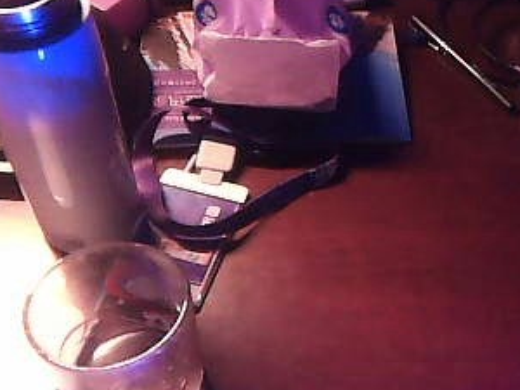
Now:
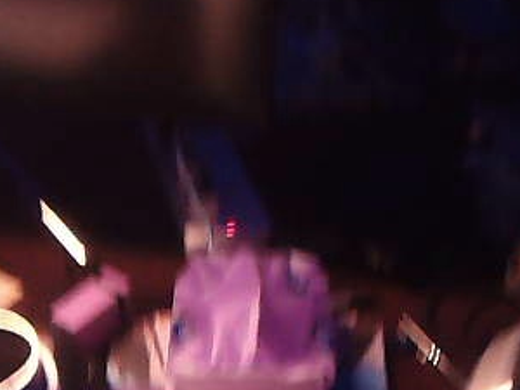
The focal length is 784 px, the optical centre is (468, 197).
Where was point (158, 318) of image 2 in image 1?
[181, 13]
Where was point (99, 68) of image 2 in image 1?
out of view
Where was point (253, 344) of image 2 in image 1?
[271, 16]
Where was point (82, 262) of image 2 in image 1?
out of view
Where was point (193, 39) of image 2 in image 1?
out of view
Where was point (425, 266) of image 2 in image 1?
out of view
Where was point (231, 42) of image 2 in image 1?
out of view
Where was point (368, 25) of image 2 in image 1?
out of view
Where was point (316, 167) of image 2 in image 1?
out of view
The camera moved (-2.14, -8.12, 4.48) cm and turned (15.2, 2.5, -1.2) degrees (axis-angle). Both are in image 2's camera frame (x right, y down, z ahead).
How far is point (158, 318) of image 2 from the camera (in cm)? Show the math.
Match in image 1: (181, 13)
Lens distortion: small
Without the rotation = (181, 13) rotated by (-15.2, -2.5, 1.2) degrees = (152, 217)
Disparity in y = 217 − 318 = -101 px
Pixels from centre = 217 − 197 = 20 px
Depth = (focal length × move down − pixels from centre × move ahead) / disparity = (784 × (-8.12) − 20 × 4.48) / (-101) = (-6366.08 − 89.6) / (-101) = -6455.68 / (-101) = 63.9 cm
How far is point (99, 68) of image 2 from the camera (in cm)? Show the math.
Match in image 1: out of view, so can't triangulate
Depth ≈ 61.9 cm
